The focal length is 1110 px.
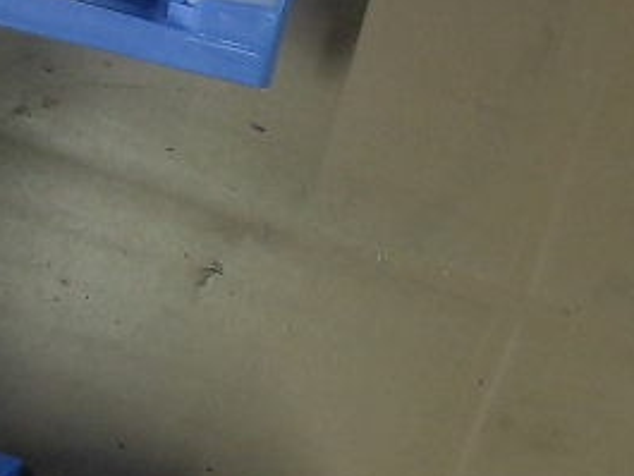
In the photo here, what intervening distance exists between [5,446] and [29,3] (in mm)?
201

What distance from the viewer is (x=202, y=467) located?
0.443 m

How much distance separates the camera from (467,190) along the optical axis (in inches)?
16.13

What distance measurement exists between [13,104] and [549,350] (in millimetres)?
221

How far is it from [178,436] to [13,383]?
0.067 m

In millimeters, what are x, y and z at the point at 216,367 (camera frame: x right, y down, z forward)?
(-38, 50, 436)

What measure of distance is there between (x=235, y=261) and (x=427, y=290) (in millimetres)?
73

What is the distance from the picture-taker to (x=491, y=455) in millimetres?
426

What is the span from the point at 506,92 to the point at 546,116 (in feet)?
0.057

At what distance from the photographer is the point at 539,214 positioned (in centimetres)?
40.7

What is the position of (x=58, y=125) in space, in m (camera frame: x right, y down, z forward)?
(-0.095, -0.042, 0.430)

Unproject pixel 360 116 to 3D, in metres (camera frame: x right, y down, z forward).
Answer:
(0.016, -0.045, 0.411)

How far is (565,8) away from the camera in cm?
39.3

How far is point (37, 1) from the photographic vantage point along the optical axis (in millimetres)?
325

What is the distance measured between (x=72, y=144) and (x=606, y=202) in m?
0.200

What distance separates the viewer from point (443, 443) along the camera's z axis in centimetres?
42.8

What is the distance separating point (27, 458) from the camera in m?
0.454

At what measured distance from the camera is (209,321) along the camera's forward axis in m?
0.433
